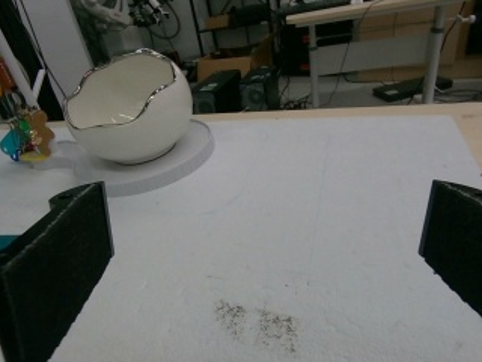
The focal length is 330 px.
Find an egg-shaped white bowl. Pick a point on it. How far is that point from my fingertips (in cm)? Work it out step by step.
Where the fingertips would meet: at (256, 205), depth: about 11.2 cm
Egg-shaped white bowl: at (130, 103), depth: about 39.7 cm
Ahead = object depth - fingertip depth = 39.7 - 11.2 = 28.5 cm
Right of the fingertips: about -13.0 cm
Down from the fingertips: about -10.3 cm
Distance = sqrt(ahead^2 + right^2 + down^2) = sqrt(28.5^2 + (-13.0)^2 + (-10.3)^2) = 33.0 cm
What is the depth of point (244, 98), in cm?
176.0
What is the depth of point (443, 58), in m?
2.067
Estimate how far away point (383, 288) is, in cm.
18.9
